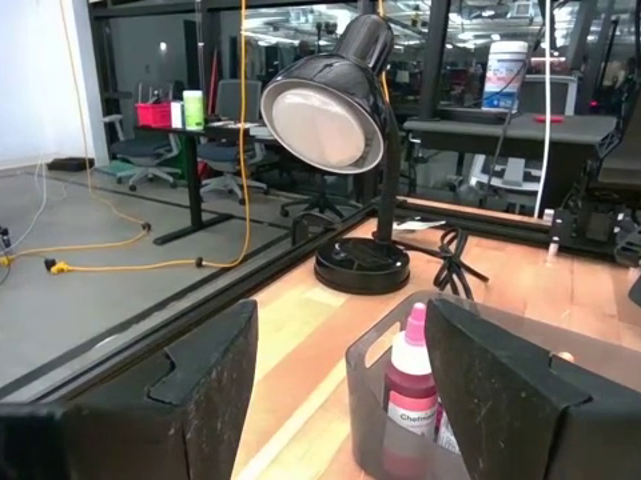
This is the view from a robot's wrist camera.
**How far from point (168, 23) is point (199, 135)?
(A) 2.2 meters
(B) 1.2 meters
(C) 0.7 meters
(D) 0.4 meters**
(A)

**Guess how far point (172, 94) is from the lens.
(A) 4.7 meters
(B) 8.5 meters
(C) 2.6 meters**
(C)

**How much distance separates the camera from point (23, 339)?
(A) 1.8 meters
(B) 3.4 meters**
(A)

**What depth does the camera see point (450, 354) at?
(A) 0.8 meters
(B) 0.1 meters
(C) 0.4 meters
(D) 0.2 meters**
(B)

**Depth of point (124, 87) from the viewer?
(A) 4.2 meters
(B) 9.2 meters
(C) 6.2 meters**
(A)

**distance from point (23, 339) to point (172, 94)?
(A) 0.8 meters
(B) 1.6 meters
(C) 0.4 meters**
(B)

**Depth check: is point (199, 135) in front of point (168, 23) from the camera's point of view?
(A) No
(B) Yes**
(B)

